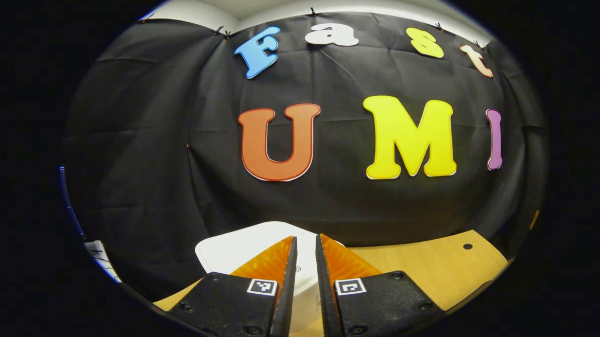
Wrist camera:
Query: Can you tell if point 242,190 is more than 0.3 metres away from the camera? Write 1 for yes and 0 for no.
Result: 1
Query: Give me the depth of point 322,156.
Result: It's 50.9 centimetres away.
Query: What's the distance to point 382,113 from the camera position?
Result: Roughly 44.5 centimetres from the viewpoint.
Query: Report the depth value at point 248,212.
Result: Approximately 60.1 centimetres.
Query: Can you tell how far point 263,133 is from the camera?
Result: Approximately 55.3 centimetres.
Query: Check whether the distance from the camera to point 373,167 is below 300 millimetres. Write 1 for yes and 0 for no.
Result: 0
